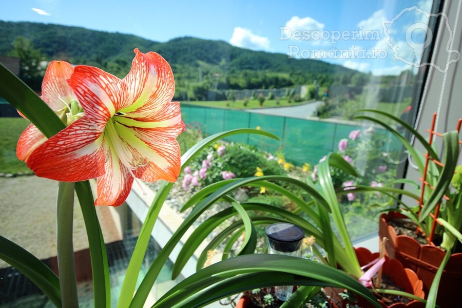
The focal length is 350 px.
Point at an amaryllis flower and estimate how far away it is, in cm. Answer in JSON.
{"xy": [118, 130], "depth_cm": 39.3}
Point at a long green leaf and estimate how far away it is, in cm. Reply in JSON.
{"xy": [337, 213], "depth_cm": 67.4}
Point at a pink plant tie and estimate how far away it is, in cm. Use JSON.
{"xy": [371, 271], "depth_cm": 62.3}
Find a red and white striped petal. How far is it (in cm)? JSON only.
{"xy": [70, 153], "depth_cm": 32.5}
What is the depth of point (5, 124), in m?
0.533
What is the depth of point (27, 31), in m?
0.525
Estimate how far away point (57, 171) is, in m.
0.319
